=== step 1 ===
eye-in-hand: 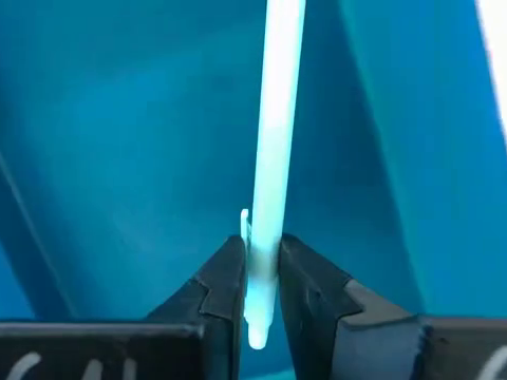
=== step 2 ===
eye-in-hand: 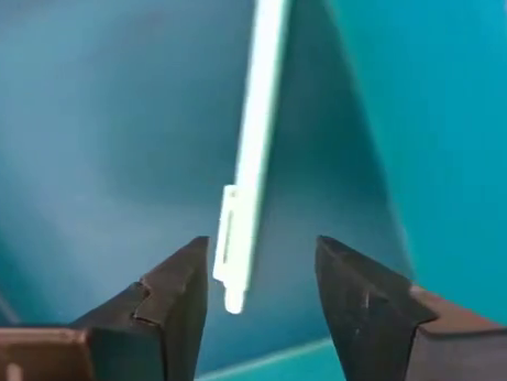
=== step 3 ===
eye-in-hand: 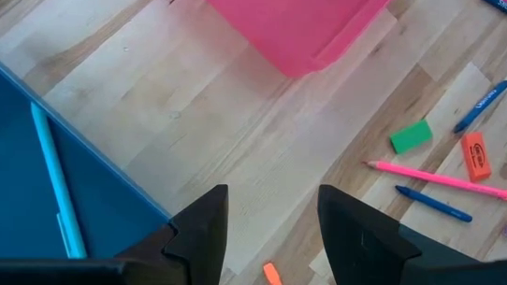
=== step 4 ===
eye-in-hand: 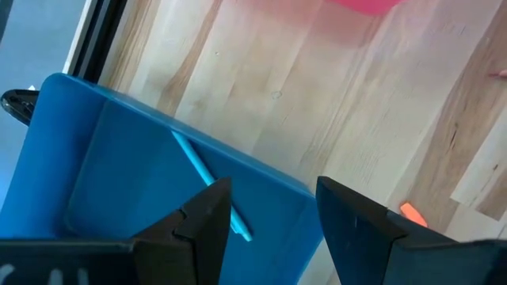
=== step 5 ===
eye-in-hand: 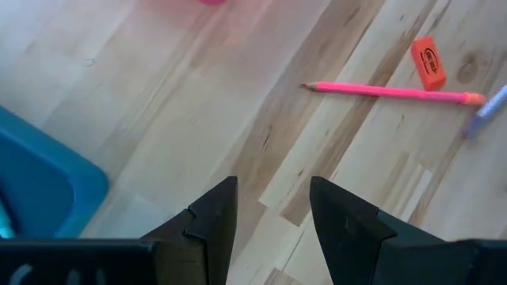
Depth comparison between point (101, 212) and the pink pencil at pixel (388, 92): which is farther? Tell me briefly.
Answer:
Farther: the pink pencil at pixel (388, 92)
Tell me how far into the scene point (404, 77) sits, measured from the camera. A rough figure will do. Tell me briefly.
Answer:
The camera is 0.25 metres from point (404, 77).
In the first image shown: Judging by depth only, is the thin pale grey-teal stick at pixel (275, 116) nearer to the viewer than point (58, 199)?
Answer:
yes
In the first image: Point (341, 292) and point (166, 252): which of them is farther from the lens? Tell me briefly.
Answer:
Point (166, 252), it's more distant.
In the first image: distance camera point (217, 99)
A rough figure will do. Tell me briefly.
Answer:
Maybe 0.14 metres.
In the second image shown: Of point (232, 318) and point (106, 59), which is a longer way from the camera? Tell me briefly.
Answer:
Point (232, 318).
